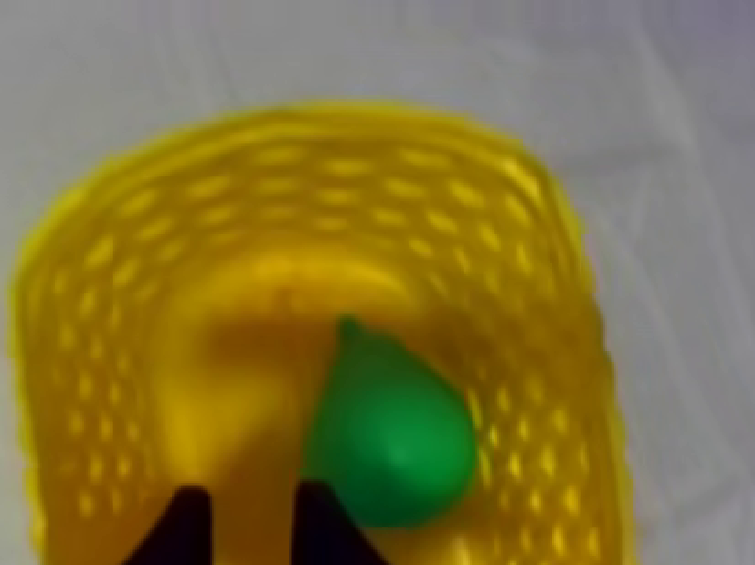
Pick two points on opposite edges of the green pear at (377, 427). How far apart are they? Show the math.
Physical span: about 6.3 cm
Edge pixels: (316, 409), (478, 458)
Span in pixels = sqrt((478 - 316)^2 + (458 - 409)^2) = 169 px
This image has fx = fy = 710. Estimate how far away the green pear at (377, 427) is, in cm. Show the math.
Depth = focal length * physical span / span in pixels = 710 * 6.3 / 169 = 26.5 cm
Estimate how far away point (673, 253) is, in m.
0.312
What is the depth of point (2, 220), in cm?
31.4
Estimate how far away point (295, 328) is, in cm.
30.0
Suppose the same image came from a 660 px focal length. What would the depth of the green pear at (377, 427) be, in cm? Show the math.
Depth = focal length * physical span / span in pixels = 660 * 6.3 / 169 = 24.6 cm
